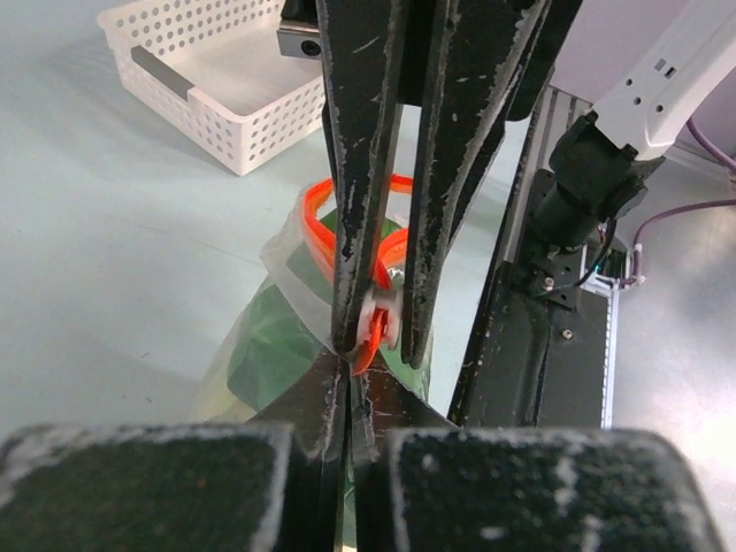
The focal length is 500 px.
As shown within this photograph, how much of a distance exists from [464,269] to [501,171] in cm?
17.6

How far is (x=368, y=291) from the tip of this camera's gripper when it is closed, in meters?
0.043

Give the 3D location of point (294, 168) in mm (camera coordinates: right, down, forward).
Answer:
(-81, -118, 542)

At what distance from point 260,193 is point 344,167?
0.429 m

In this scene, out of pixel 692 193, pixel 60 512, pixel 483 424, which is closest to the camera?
pixel 60 512

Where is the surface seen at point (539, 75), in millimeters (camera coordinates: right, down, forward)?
(45, -53, 130)

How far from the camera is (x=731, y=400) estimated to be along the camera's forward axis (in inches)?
19.12

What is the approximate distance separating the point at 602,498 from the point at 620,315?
54.7 cm

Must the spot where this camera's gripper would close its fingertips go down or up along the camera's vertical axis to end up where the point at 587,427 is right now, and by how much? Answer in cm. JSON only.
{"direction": "down", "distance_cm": 11.2}

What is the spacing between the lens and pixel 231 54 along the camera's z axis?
2.062 feet

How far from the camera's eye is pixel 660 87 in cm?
39.4

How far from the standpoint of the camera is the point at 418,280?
10.5 cm

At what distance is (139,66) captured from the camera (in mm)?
475

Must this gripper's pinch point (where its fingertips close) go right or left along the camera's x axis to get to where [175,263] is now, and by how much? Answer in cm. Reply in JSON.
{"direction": "left", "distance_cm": 16.8}

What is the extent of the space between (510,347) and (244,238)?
0.271 metres

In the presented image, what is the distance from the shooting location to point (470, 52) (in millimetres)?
88

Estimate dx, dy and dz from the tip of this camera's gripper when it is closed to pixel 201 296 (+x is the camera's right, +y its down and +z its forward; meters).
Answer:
(-0.140, -0.002, 0.278)

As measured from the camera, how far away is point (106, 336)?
1.271 ft

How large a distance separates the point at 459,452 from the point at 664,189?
75.2 centimetres

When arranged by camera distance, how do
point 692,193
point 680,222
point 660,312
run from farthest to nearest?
point 692,193 → point 680,222 → point 660,312

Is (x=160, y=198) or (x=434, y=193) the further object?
(x=160, y=198)

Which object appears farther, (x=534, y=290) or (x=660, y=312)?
(x=660, y=312)

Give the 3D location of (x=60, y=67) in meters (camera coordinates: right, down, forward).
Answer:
(-0.352, -0.239, 0.552)

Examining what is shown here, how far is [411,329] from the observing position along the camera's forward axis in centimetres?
11.0

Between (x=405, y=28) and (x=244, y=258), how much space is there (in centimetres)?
39.0

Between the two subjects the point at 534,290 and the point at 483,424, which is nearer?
the point at 483,424

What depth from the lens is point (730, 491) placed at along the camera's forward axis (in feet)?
1.407
